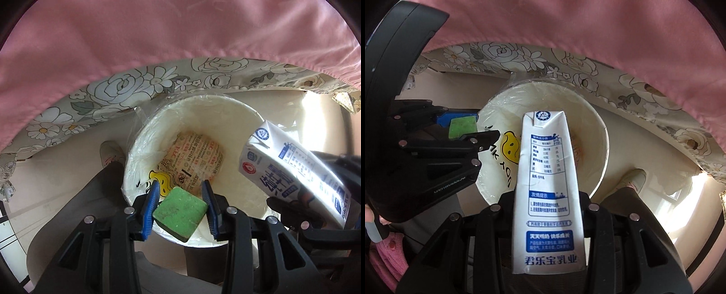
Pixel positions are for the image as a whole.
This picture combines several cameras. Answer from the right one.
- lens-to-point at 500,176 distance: 300mm.
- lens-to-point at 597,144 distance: 240mm.
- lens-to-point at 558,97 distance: 236mm.
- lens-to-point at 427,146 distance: 68mm.
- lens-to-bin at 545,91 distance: 228mm.
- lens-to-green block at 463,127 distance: 125mm.
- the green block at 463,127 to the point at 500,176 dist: 195mm.
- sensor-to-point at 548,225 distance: 65mm.
